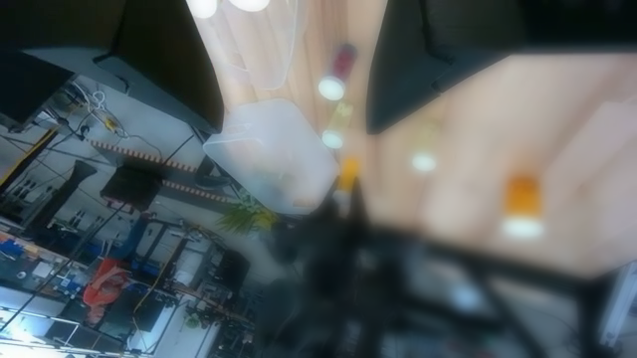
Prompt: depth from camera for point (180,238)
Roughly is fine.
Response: Roughly 4.7 m.

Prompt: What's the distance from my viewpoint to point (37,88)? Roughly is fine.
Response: Roughly 1.8 m.

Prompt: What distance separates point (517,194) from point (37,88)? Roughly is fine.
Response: Roughly 2.4 m.

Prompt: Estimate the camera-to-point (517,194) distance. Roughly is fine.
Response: Roughly 0.4 m.

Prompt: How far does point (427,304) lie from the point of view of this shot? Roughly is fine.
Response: Roughly 1.0 m.

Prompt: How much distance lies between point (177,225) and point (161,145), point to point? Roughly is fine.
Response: Roughly 2.1 m.

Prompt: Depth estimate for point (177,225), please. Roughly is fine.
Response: Roughly 4.7 m.

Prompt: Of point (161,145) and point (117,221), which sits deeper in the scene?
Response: Point (117,221).

